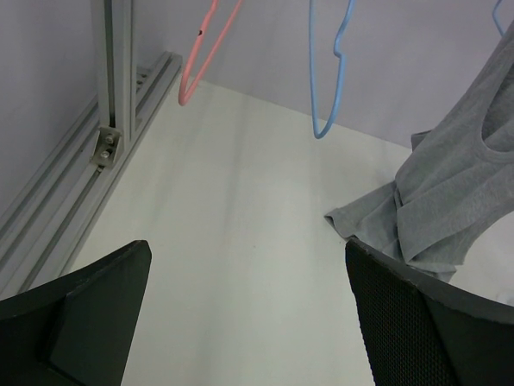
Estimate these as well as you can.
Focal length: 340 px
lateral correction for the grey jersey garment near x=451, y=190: right
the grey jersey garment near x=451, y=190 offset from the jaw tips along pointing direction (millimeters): 234
